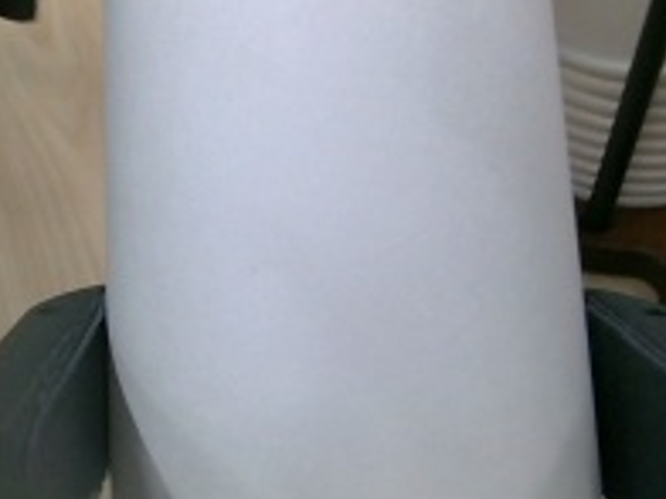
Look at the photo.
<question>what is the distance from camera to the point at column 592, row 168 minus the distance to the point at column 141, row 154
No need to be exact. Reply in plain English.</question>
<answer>5 inches.</answer>
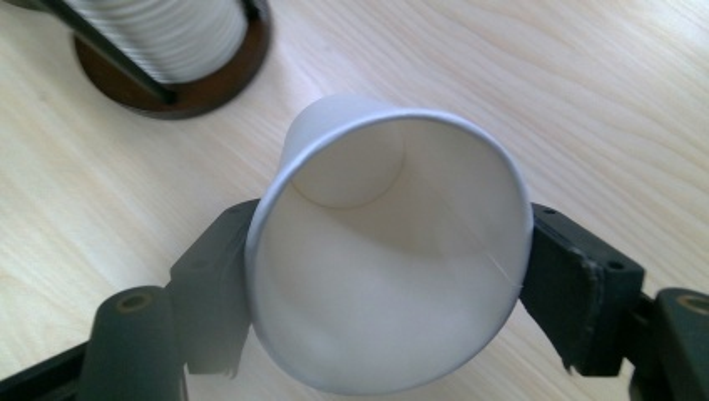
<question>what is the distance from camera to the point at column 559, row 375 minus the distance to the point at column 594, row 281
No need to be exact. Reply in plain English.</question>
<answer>4 inches.</answer>
